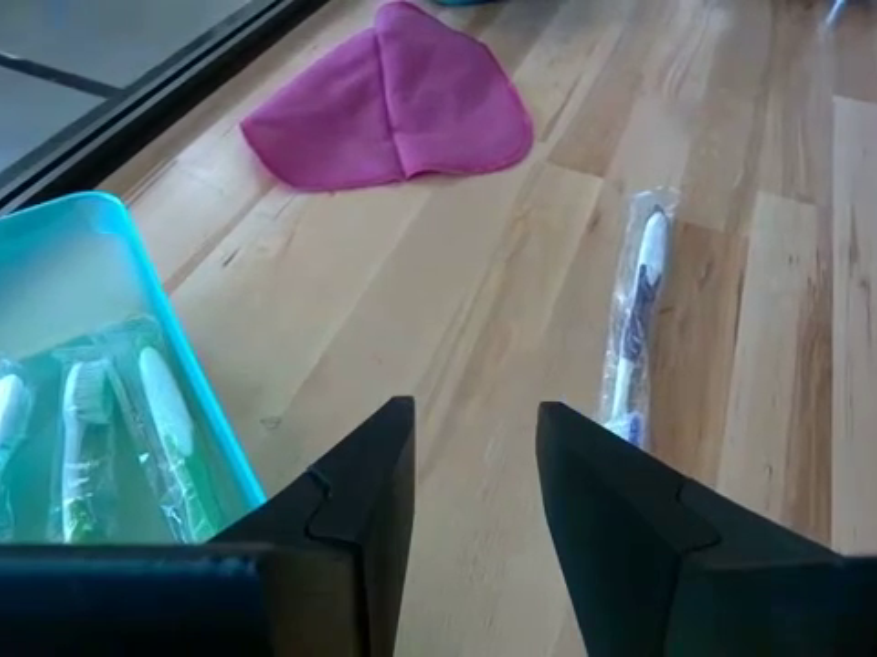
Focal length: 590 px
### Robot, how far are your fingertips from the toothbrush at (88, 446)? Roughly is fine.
19 cm

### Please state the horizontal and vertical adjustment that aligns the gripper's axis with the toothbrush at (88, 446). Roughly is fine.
Left by 14 cm, down by 7 cm

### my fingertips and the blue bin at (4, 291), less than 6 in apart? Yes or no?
No

